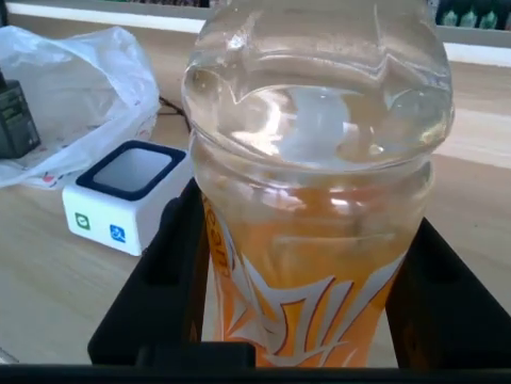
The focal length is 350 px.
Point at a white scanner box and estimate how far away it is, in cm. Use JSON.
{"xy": [115, 198], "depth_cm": 35.7}
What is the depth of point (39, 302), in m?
0.32
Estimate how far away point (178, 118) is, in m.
0.67
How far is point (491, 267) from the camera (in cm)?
36.6
